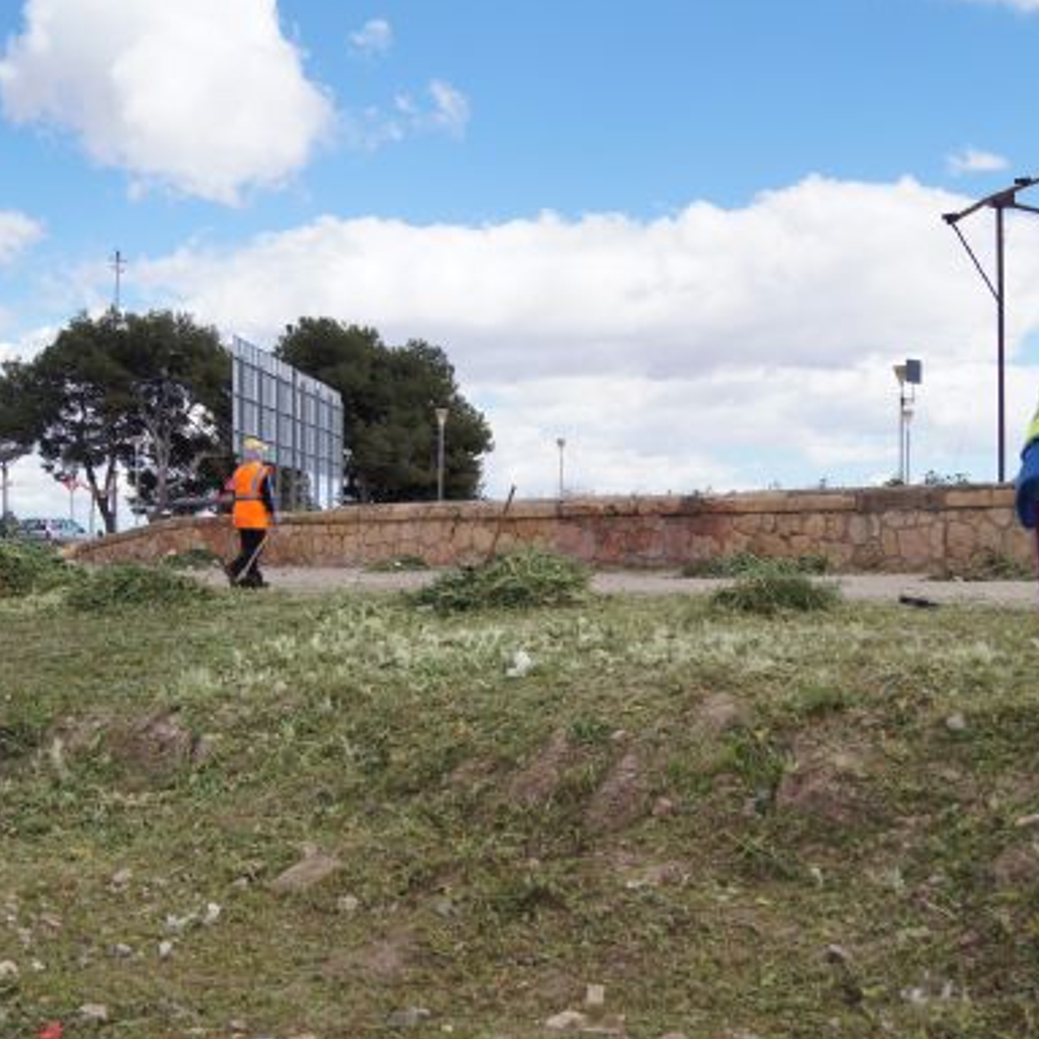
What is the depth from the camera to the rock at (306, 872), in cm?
458.0
